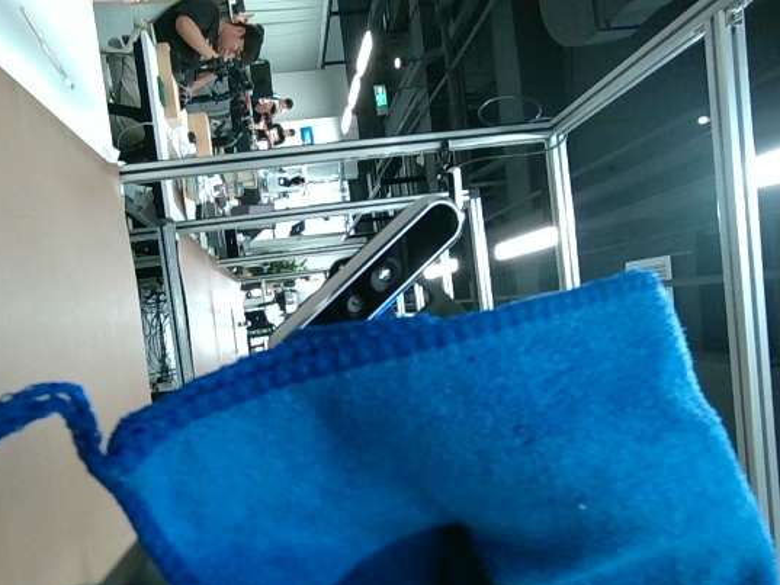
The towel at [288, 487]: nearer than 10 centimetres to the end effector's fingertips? yes
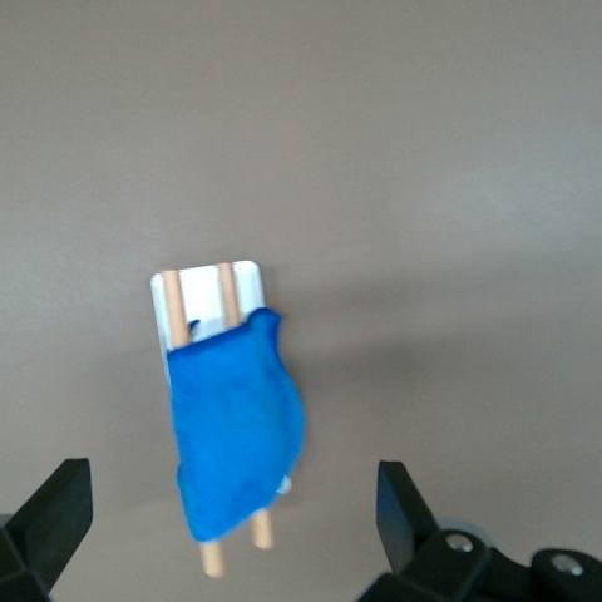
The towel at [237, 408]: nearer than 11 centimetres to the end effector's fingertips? no
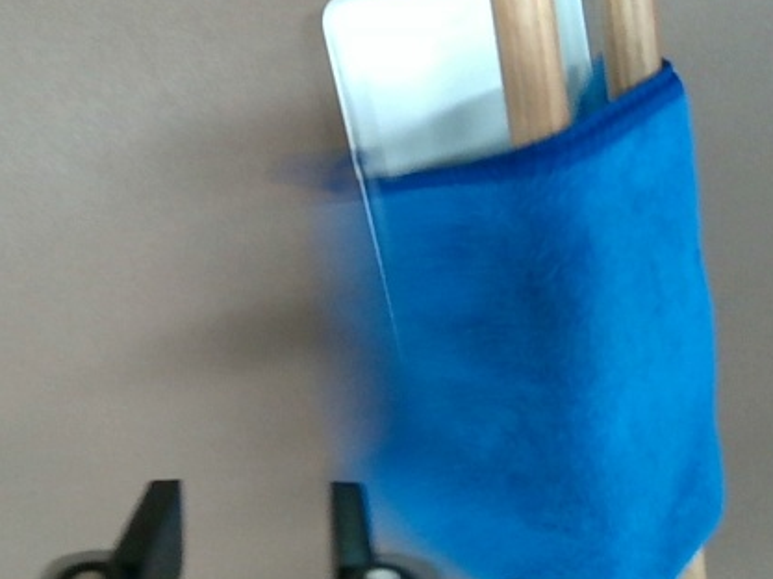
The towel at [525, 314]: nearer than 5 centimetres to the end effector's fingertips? no
